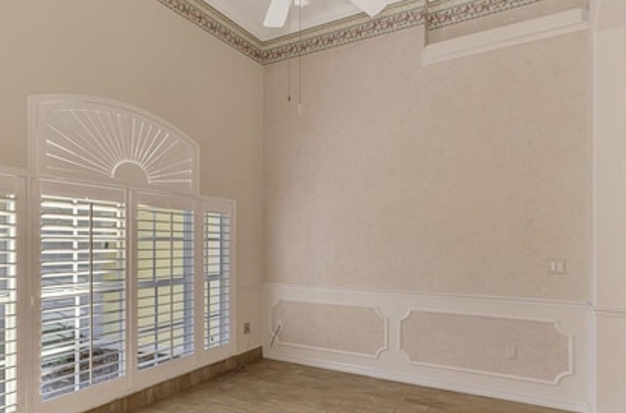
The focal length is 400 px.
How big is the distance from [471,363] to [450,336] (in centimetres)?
30

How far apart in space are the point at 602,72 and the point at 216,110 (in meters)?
3.39

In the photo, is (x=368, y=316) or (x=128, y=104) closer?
(x=128, y=104)

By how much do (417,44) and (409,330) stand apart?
282 centimetres

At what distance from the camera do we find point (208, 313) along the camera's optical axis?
398cm

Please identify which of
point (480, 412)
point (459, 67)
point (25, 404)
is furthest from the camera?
point (459, 67)

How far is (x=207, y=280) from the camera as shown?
400cm

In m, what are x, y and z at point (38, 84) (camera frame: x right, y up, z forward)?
(-1.84, 0.81, 2.82)

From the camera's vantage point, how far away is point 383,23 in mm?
4190

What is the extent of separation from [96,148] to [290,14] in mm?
2555

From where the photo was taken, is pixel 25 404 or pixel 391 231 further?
pixel 391 231

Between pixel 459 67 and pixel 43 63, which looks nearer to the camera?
pixel 43 63

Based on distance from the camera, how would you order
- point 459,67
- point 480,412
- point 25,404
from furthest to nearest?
1. point 459,67
2. point 480,412
3. point 25,404

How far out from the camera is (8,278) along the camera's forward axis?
97.5 inches

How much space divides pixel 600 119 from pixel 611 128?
0.10 metres

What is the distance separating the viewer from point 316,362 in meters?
4.36

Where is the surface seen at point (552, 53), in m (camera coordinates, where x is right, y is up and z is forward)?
(2.03, 1.27, 3.40)

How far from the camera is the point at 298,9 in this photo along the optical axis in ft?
14.4

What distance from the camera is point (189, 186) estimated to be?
12.6 feet

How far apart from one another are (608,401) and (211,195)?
3786mm

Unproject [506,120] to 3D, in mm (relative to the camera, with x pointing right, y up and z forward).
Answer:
(1724, 745, 3533)

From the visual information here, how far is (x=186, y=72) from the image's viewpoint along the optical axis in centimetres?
393

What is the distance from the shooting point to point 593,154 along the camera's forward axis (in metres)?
2.98
